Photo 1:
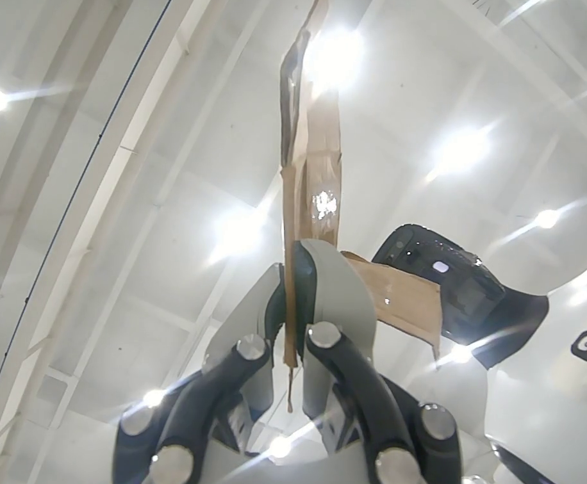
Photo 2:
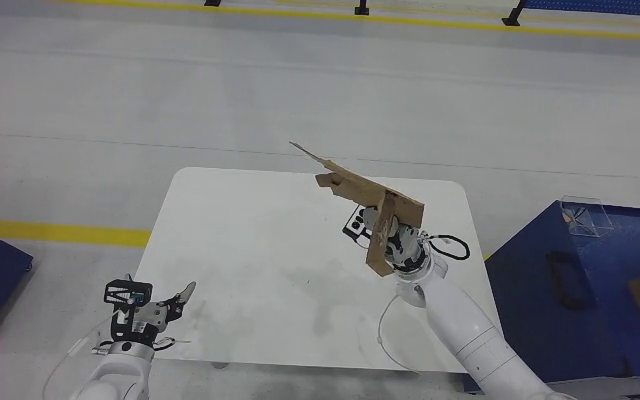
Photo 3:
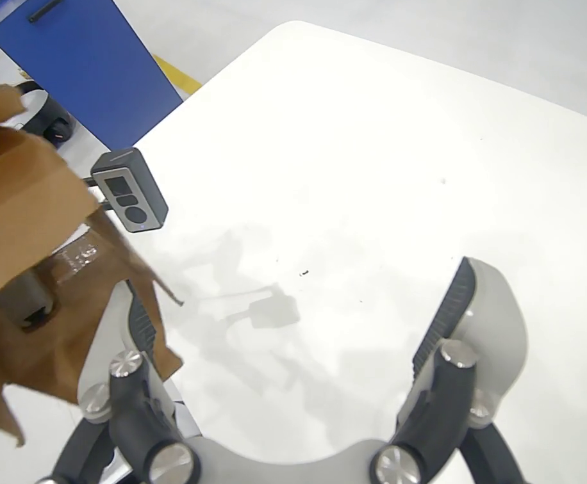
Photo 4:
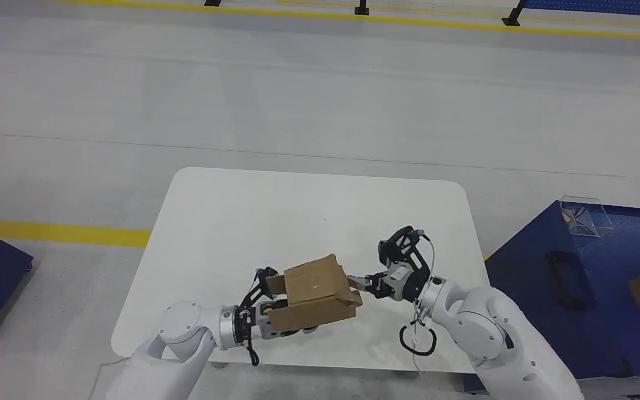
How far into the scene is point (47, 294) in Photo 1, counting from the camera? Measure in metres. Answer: The distance between the lens and point (47, 294) in Photo 1 is 3.85m.
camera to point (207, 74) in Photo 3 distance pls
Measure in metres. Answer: From the lens, point (207, 74) in Photo 3 is about 2.05m away.
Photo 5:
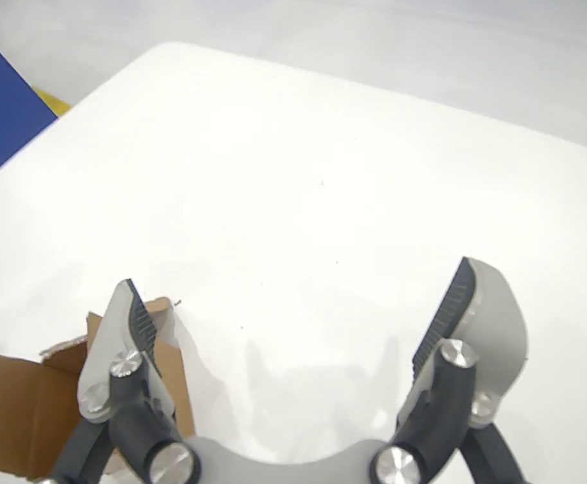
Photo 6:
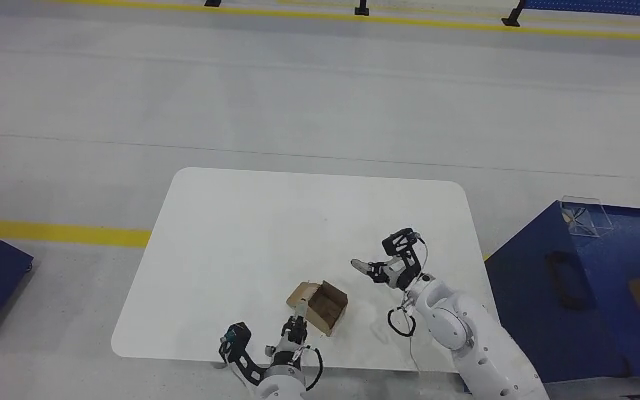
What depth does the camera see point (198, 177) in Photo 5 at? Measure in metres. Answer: Point (198, 177) in Photo 5 has a depth from the camera of 0.41m.
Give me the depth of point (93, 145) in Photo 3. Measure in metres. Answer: Point (93, 145) in Photo 3 sits 1.96m from the camera.
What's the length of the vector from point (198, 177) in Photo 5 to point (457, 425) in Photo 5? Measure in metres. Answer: Point (198, 177) in Photo 5 and point (457, 425) in Photo 5 sit about 0.39m from each other.
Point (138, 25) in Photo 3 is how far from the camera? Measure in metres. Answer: Point (138, 25) in Photo 3 has a depth from the camera of 2.84m.
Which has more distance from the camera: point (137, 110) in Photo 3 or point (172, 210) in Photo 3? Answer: When point (172, 210) in Photo 3 and point (137, 110) in Photo 3 are compared by camera distance, the farther is point (137, 110) in Photo 3.
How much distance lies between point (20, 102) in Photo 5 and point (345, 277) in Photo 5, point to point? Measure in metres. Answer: Point (20, 102) in Photo 5 and point (345, 277) in Photo 5 sit about 1.43m from each other.
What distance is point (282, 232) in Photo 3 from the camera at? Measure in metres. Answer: Judging by eye, point (282, 232) in Photo 3 is 0.42m from the camera.
